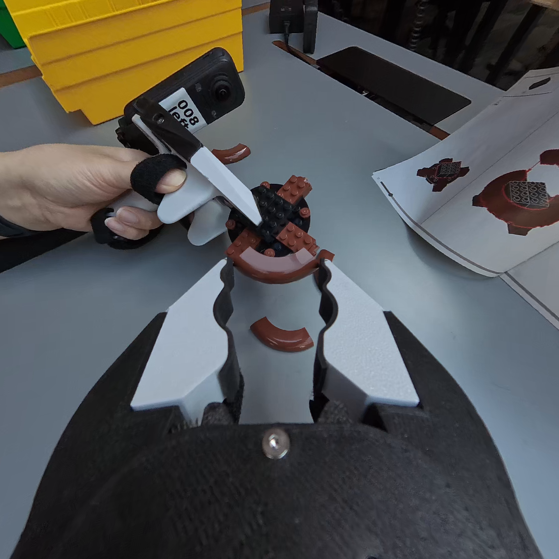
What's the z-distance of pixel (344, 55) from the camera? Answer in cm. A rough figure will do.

Pixel (344, 55) sits about 43 cm away.

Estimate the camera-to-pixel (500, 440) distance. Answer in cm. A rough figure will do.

Maybe 16 cm.

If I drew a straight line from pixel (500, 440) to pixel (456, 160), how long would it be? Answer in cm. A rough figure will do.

Straight line: 25 cm.

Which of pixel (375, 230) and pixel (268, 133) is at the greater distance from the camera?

The more distant is pixel (268, 133).

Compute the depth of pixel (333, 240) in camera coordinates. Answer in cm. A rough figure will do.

25 cm or so.

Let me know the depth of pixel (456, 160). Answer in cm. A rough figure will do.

Around 25 cm.

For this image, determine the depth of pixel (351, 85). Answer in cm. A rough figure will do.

About 40 cm from the camera.

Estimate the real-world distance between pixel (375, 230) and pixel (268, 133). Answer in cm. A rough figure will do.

Close to 21 cm.

